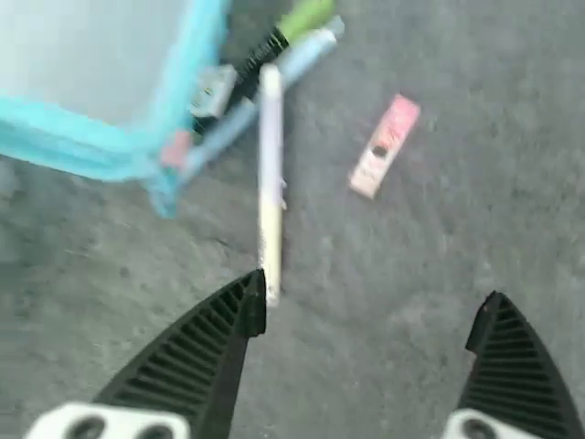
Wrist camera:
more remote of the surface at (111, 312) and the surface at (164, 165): surface at (111, 312)
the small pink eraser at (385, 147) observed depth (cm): 24.4
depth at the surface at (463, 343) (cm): 26.8
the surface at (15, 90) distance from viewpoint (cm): 24.1
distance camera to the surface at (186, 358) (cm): 9.1
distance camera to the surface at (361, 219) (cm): 25.9
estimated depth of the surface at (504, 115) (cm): 26.0
